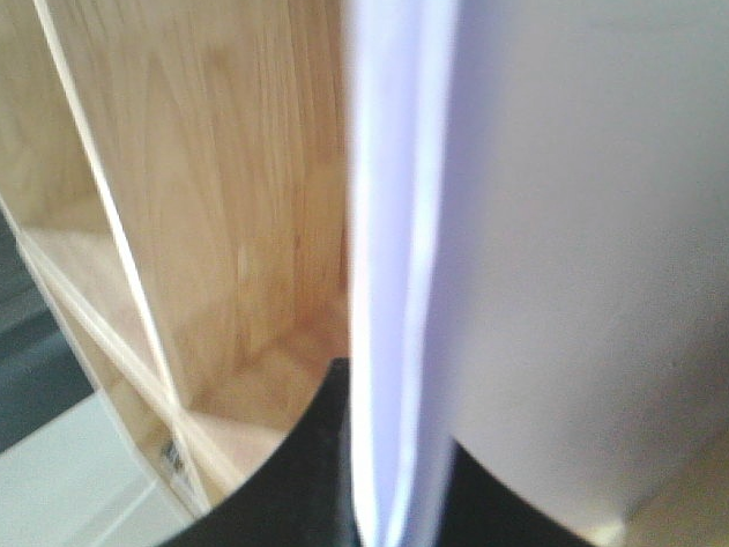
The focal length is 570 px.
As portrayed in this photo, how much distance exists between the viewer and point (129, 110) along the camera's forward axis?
288 millimetres

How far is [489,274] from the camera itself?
16.9cm

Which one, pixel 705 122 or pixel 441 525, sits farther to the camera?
pixel 705 122

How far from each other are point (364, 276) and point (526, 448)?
178 millimetres

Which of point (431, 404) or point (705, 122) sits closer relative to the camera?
point (705, 122)

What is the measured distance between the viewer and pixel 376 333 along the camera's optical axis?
0.079 m

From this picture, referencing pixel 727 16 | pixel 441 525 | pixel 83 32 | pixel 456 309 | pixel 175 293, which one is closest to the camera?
pixel 441 525

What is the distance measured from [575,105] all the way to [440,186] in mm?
47

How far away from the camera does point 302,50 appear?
32.9 cm

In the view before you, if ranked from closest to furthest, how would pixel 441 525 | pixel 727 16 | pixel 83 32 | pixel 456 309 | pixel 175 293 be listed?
pixel 441 525 → pixel 727 16 → pixel 456 309 → pixel 83 32 → pixel 175 293

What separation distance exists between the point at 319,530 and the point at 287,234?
1.204 ft

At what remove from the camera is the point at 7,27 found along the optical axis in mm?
538

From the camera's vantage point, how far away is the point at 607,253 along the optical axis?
16.4 centimetres

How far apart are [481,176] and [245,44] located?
207 millimetres

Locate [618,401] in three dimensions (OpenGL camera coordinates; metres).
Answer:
(0.101, -0.051, -0.231)

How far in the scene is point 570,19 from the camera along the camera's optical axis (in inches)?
4.40

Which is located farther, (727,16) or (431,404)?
(431,404)

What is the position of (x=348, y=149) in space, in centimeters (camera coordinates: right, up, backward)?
(-1.2, 9.1, -41.8)

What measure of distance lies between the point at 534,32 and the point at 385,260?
63 mm

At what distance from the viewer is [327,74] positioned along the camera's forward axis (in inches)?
13.95

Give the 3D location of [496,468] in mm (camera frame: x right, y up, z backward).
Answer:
(64, -94, -281)

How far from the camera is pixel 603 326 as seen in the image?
18.7cm

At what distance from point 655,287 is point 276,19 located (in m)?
0.233
